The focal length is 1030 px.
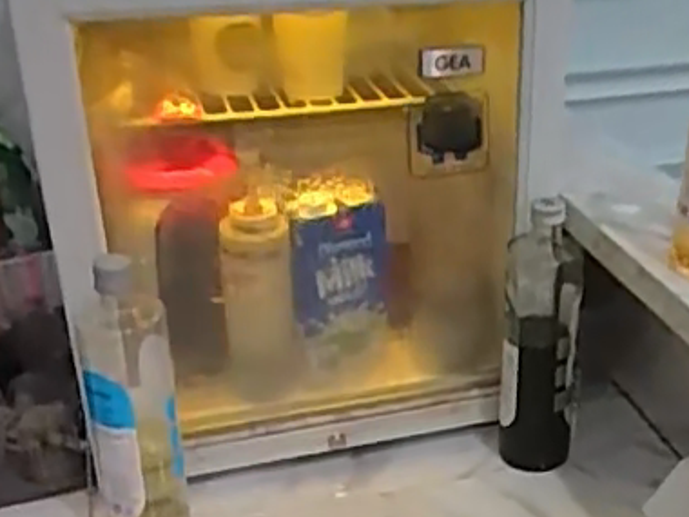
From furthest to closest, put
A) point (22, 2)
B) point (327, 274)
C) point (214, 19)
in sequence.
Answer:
point (327, 274) > point (214, 19) > point (22, 2)

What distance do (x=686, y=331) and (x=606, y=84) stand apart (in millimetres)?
810

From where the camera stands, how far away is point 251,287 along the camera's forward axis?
1015 millimetres

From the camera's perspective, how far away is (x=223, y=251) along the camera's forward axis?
3.255ft

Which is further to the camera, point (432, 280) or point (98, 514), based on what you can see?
point (432, 280)

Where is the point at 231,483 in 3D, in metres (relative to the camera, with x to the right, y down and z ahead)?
(-0.108, 0.218, 1.013)

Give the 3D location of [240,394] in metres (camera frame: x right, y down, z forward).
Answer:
(-0.101, 0.135, 1.036)

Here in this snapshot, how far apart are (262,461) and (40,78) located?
41.3cm

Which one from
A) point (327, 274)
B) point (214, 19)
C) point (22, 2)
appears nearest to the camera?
point (22, 2)

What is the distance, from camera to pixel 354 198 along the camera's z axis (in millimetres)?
990

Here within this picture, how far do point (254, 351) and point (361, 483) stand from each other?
0.17 metres

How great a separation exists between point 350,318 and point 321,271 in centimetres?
7.4

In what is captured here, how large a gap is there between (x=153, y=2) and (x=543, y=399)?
0.50 m

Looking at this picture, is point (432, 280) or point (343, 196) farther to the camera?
point (432, 280)

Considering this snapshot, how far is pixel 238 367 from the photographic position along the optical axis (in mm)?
1058

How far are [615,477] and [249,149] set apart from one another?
21.79 inches

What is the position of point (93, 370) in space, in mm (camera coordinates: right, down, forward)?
(-201, 92, 867)

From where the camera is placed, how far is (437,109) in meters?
1.00

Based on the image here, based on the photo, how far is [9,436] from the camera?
3.373ft

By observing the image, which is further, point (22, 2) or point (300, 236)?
point (300, 236)

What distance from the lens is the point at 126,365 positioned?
88.9cm

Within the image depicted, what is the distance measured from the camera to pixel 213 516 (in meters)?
0.98

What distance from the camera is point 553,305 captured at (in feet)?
3.22
